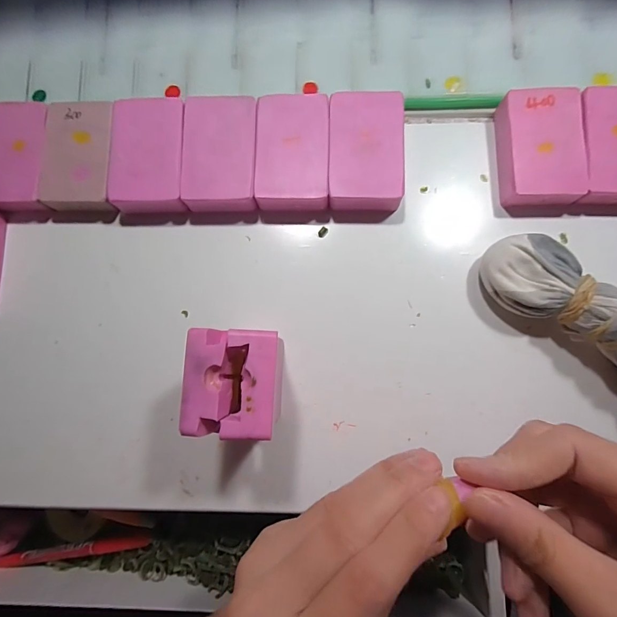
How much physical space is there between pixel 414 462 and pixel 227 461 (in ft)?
0.399

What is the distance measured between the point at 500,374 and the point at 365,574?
0.151 meters

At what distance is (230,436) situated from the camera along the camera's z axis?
6.06 inches

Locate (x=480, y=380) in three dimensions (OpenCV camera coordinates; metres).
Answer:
(0.107, 0.045, 0.219)

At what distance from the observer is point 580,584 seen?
0.365 feet

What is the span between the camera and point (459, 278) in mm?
229

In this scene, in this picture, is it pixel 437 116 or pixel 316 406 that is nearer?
pixel 316 406

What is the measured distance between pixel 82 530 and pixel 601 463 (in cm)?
35.3

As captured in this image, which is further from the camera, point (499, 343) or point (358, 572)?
point (499, 343)

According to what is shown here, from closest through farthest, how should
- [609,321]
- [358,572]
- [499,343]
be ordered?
[358,572] → [609,321] → [499,343]

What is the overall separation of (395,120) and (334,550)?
0.765ft

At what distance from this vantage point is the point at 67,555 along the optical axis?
28.4 cm

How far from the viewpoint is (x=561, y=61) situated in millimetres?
237

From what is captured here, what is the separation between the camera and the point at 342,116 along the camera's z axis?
0.227 m

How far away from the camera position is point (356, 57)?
9.70 inches

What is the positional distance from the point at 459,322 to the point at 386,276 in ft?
0.181

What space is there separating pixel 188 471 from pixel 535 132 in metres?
0.300

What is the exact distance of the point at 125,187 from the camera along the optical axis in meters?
0.228

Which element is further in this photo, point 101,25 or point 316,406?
point 101,25

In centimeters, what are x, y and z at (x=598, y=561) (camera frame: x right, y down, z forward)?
(9.5, 8.3, 11.3)

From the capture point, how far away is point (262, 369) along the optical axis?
0.521ft

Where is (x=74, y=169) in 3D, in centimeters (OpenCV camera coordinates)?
(-14.7, -8.7, 22.8)

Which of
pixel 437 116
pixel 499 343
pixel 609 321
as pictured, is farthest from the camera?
pixel 437 116
